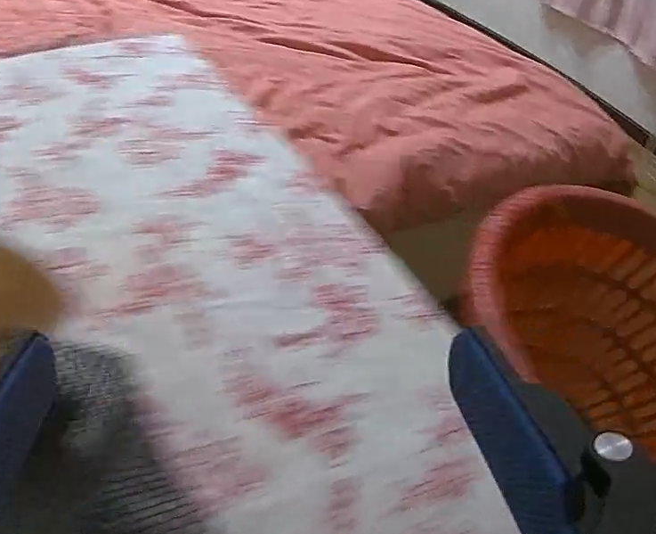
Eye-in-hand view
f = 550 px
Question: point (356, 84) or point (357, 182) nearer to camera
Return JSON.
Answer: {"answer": "point (357, 182)"}

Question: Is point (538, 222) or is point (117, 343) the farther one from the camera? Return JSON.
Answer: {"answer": "point (538, 222)"}

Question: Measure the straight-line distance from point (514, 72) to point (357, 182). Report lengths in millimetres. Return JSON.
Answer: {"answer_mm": 647}

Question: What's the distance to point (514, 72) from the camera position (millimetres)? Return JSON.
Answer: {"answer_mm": 1161}

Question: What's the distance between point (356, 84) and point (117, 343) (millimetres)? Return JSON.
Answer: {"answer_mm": 856}

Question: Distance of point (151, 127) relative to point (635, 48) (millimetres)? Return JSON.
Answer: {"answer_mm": 2345}

